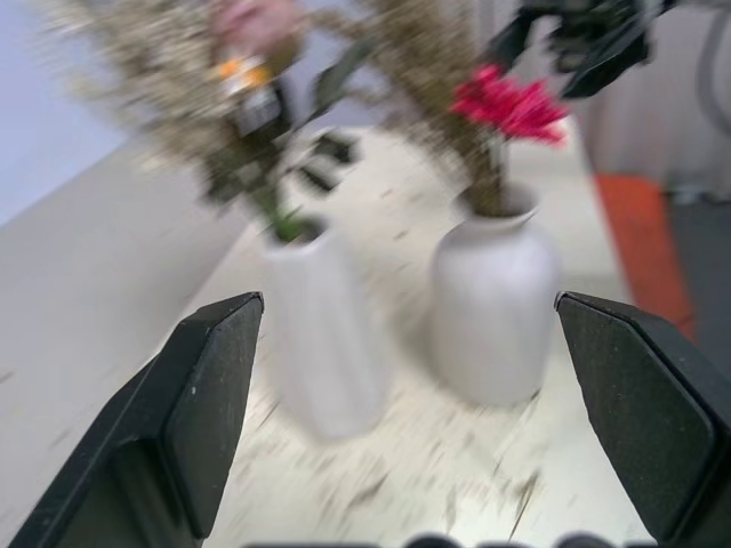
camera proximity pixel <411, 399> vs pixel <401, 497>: pixel <401, 497>
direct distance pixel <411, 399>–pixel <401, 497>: 0.067 m
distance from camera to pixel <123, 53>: 0.185 m
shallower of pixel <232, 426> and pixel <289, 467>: pixel <232, 426>
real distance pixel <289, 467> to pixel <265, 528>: 0.037 m
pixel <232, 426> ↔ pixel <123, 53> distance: 0.175 m
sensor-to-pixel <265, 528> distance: 0.256 m
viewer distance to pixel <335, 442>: 0.294 m
